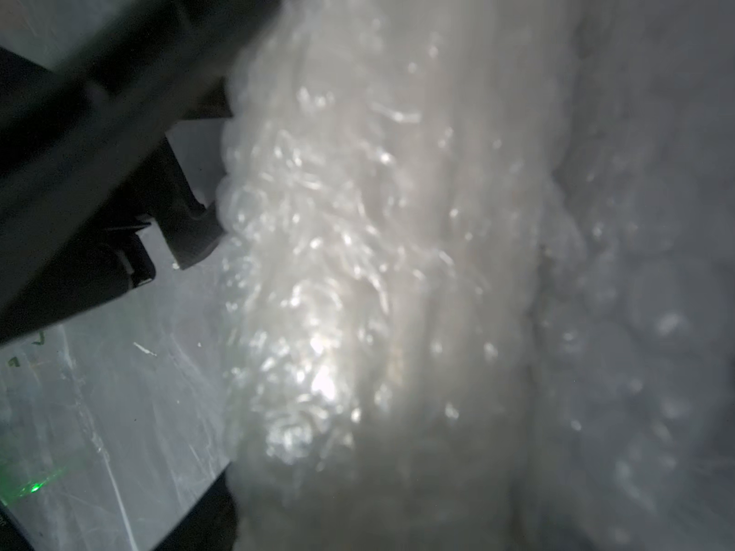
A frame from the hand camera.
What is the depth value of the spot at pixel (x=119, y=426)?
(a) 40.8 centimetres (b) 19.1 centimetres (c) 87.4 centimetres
b

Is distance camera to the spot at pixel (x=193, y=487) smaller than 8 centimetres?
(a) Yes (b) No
b

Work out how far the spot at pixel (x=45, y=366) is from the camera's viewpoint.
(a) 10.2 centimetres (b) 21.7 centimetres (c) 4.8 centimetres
b

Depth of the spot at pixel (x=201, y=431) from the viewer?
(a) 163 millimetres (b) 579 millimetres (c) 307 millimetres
a

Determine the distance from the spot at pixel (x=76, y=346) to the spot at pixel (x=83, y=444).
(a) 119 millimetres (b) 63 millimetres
b

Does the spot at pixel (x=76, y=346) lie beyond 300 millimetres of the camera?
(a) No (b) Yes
a

